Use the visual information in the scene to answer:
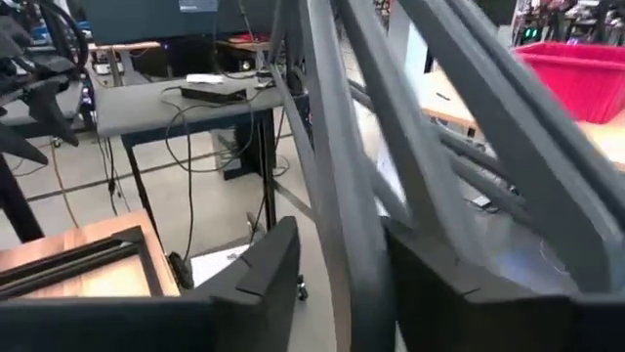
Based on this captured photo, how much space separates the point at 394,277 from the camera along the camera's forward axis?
89 mm

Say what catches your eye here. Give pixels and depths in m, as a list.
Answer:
- red bin (576, 72): 1.123 m

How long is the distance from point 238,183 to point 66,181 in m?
1.298

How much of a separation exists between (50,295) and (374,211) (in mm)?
745

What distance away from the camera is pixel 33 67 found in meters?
0.370

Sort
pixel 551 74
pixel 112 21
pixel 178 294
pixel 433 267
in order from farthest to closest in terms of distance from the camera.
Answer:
pixel 551 74 → pixel 112 21 → pixel 178 294 → pixel 433 267

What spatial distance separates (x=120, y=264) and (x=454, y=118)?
3.840 feet

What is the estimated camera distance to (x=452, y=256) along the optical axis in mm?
75

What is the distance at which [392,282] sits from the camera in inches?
3.48

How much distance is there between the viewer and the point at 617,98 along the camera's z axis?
110.5 centimetres

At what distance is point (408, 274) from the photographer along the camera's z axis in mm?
81

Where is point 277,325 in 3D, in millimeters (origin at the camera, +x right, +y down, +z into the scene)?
(-7, 32, 69)

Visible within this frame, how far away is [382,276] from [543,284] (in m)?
1.964

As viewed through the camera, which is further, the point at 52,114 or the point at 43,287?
the point at 43,287

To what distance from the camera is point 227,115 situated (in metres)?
0.855

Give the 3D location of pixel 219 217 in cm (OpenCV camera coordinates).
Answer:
(-61.6, 26.9, 215.7)

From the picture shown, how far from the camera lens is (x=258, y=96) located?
3.076 feet
